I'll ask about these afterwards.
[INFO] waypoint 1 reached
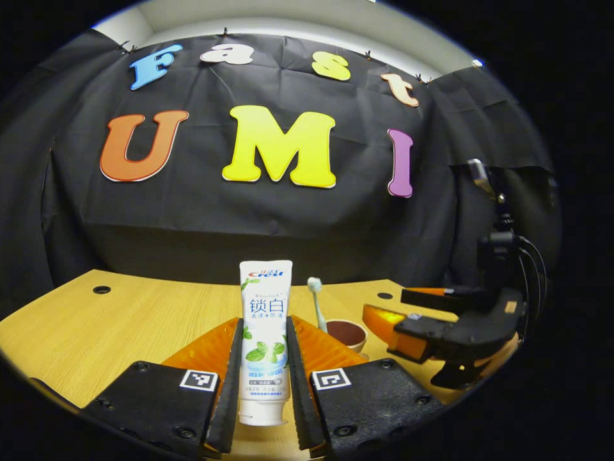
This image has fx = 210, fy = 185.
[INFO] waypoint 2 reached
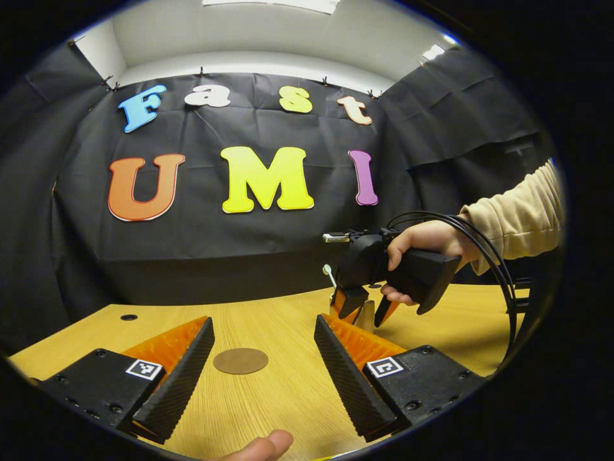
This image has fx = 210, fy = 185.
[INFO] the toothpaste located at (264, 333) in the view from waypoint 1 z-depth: 4.5 in
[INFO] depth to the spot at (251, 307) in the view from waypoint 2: 21.4 in
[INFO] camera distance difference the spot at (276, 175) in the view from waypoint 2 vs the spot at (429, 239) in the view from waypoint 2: 19.4 in
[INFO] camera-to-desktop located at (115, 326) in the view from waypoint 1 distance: 8.1 in
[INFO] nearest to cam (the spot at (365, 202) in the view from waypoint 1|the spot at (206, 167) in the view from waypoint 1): the spot at (206, 167) in the view from waypoint 1
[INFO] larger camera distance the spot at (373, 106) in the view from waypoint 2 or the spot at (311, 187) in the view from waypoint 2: the spot at (373, 106) in the view from waypoint 2
